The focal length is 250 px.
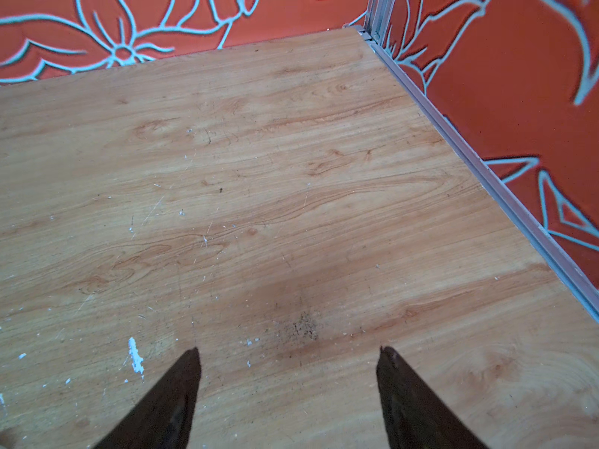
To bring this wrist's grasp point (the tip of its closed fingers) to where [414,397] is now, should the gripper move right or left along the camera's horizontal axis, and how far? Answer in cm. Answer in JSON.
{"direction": "right", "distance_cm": 3.6}

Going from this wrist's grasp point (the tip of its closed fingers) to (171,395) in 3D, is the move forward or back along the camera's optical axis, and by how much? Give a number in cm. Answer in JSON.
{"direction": "back", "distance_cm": 2.4}

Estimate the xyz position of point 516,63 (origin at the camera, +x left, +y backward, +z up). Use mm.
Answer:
(-255, -304, 179)

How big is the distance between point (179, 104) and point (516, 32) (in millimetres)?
425

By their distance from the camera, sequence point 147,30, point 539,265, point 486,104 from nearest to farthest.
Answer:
point 539,265 → point 486,104 → point 147,30

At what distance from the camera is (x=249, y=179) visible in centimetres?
28.7

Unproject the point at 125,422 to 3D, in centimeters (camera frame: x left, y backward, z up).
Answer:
(4.3, -6.1, -4.6)

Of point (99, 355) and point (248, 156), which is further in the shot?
point (248, 156)

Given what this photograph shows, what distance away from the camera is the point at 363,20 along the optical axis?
0.49 metres

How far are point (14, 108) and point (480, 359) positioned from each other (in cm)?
61.5

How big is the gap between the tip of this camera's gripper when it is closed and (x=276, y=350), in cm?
12.1

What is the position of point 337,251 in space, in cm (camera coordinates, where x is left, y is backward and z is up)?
(-3.6, -24.8, -2.4)

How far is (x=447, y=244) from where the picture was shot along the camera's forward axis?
0.839 feet

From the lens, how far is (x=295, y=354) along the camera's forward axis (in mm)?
205

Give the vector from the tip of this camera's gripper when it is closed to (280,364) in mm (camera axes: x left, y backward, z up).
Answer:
(10, -106, -56)

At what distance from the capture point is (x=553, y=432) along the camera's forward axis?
189 mm

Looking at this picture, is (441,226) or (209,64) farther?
(209,64)

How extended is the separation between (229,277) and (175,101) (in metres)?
0.27

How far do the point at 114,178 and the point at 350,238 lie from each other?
274 millimetres

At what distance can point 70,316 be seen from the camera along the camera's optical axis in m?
0.21

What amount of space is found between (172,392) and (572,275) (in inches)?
15.48

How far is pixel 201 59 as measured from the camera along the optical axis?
1.305 feet

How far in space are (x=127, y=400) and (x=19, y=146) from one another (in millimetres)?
332

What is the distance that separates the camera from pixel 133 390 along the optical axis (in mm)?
189

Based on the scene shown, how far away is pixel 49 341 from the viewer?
0.662ft

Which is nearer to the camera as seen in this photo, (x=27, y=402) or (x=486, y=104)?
(x=27, y=402)

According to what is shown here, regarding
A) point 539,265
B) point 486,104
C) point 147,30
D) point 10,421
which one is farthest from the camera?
point 147,30
